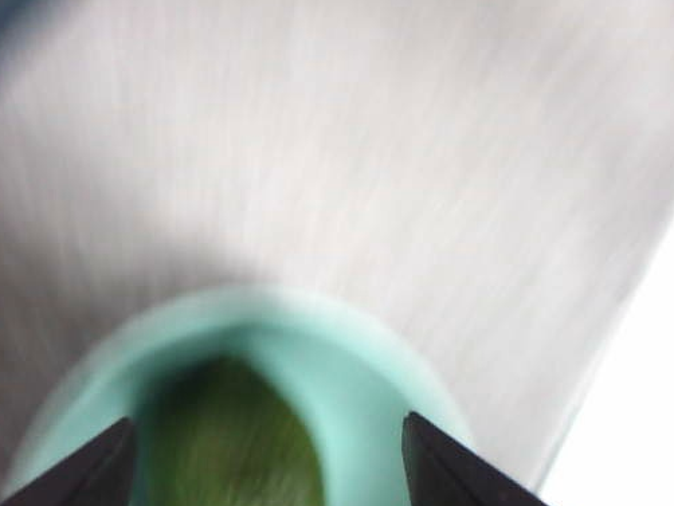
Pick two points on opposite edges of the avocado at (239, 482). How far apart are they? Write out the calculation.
Real span ≈ 4.8 cm
Edge pixels: (144, 482), (321, 482)
Apparent span = 321 - 144 = 177 px
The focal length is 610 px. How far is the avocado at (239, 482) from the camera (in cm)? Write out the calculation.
Depth = focal length · real span / apparent span = 610 · 4.8 / 177 = 16.5 cm
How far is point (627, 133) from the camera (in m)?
0.27
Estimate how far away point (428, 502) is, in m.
0.10
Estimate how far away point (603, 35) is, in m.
0.27
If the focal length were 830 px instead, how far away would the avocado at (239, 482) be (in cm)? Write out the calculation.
Depth = focal length · real span / apparent span = 830 · 4.8 / 177 = 22.5 cm
